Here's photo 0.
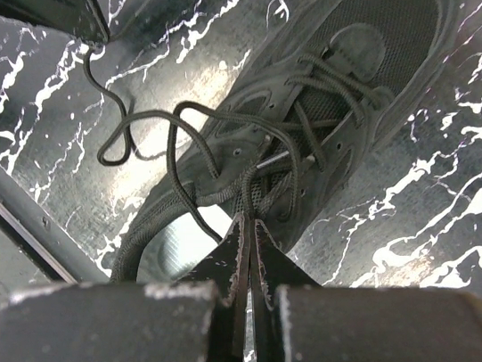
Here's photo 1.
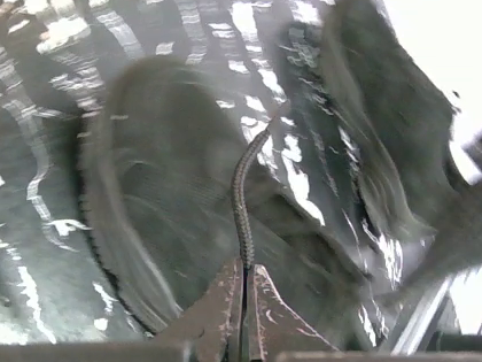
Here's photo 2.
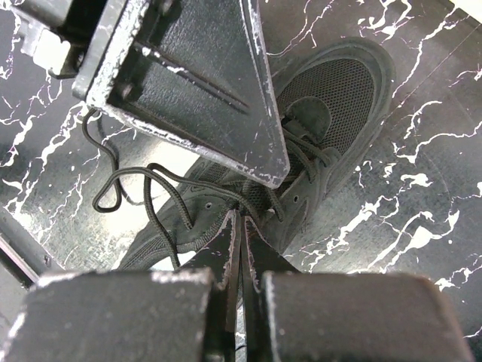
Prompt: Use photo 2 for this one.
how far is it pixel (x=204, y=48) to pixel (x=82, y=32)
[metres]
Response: My estimate is 0.039 meters.

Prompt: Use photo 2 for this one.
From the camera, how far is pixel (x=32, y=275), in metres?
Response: Looks like 0.297 meters.

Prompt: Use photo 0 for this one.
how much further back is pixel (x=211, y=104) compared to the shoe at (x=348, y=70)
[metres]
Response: 0.091 meters, approximately.

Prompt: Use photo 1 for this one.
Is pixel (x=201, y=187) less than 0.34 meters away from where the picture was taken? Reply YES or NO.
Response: YES

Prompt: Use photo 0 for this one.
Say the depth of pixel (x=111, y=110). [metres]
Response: Looks like 0.284 meters.

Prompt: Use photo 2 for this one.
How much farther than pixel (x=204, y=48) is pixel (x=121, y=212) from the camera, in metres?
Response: Pixel (x=121, y=212) sits 0.173 meters further back.

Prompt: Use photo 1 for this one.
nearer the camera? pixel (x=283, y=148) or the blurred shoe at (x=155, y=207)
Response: The blurred shoe at (x=155, y=207).

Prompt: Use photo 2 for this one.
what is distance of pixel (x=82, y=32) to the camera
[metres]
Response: It's roughly 0.091 meters from the lens.

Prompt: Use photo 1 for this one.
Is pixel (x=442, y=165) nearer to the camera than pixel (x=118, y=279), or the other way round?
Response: Pixel (x=118, y=279) is closer.

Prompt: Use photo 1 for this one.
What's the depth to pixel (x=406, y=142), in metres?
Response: Somewhere near 0.453 meters.

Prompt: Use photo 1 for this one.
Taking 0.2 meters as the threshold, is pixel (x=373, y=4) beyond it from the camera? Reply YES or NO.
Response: YES

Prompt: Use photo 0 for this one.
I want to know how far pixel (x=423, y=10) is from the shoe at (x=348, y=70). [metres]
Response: Close to 0.051 meters.

